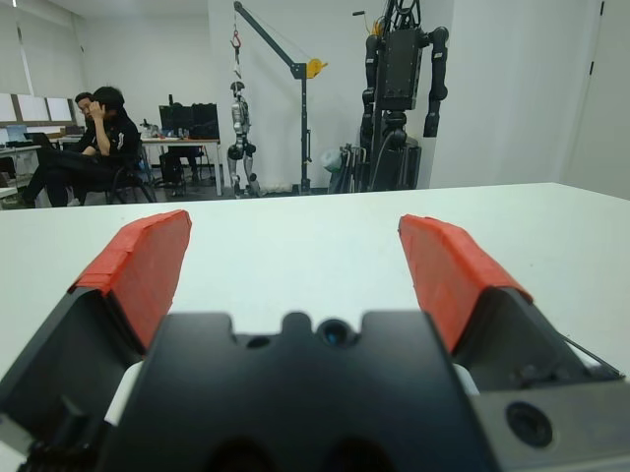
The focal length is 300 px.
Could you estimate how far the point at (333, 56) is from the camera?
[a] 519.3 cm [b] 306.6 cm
[b]
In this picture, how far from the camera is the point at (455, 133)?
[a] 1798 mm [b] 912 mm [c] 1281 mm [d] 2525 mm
[d]
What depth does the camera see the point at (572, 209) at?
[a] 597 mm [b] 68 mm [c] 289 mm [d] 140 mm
[a]
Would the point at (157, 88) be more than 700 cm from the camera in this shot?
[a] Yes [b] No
[b]
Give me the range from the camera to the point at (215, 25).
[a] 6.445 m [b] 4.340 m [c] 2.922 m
[c]
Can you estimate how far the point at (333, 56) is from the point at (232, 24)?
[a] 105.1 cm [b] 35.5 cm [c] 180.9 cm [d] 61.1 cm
[a]
